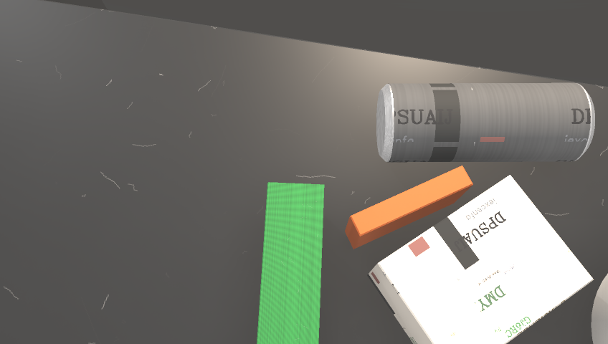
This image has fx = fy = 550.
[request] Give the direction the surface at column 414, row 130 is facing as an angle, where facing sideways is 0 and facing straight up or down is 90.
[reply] 57 degrees
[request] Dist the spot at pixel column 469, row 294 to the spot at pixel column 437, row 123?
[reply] 107 millimeters
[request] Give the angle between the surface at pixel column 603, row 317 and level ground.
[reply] 83 degrees
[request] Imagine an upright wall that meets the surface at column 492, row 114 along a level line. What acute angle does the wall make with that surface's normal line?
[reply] 11 degrees
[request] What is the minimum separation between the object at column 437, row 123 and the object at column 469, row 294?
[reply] 20 millimeters
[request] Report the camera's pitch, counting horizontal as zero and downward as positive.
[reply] 73 degrees
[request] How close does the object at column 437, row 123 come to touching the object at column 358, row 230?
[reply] 11 millimeters
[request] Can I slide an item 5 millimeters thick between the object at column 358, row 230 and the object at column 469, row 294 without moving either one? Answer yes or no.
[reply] yes
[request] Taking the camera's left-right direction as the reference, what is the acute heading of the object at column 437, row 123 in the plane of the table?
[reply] 0 degrees
